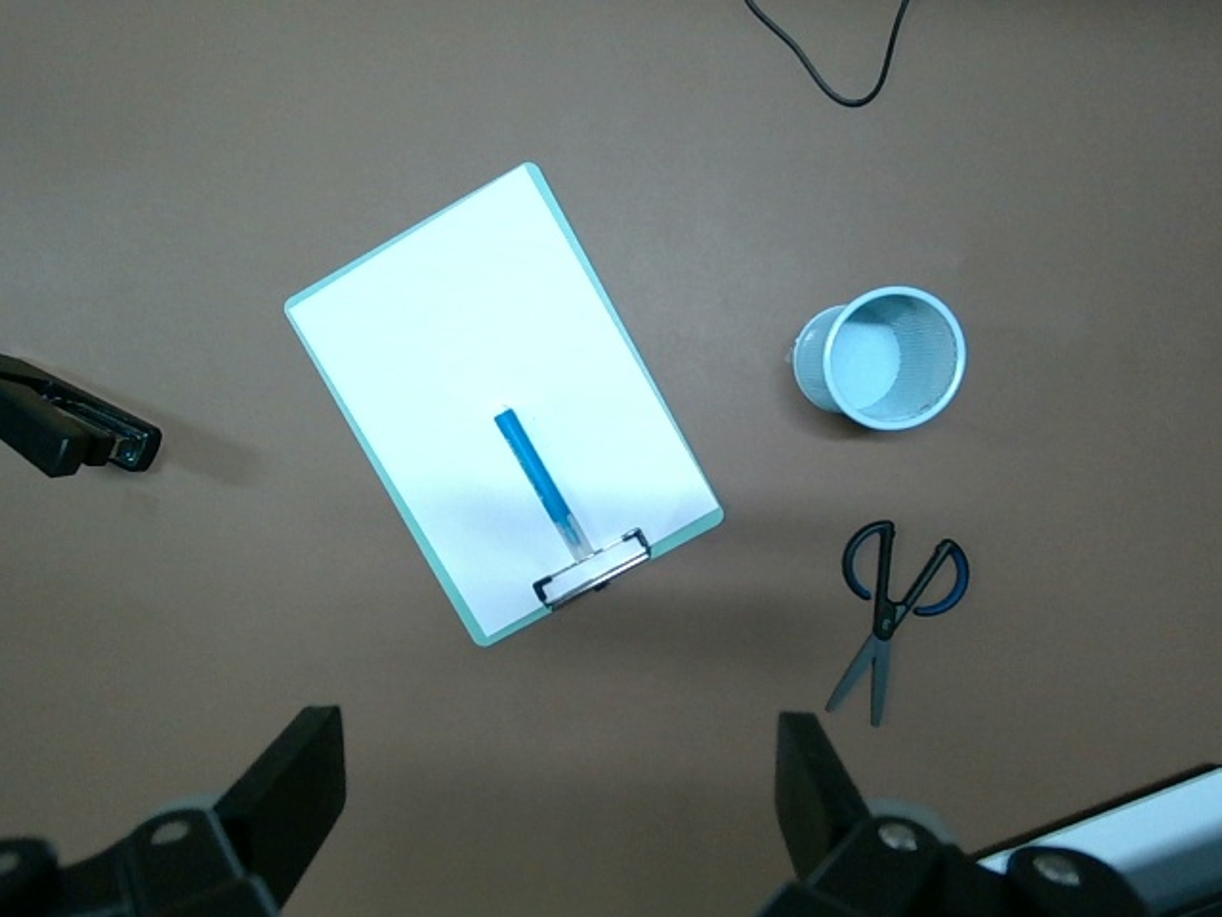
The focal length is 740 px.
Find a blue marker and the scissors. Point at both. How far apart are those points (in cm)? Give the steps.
Blue marker: pixel (510, 428), depth ≈ 55.7 cm
Scissors: pixel (888, 612), depth ≈ 57.1 cm
Offset in the image plane ≈ 32.3 cm
Depth offset = 57.1 - 55.7 = 1.4 cm
Total distance = √(offset in the image plane² + depth offset²) = √(32.3² + 1.4²) = 32.3 cm
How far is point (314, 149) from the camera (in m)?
0.56
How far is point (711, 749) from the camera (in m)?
0.59
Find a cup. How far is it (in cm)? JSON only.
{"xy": [881, 362], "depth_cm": 55.1}
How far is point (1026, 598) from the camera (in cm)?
57.1
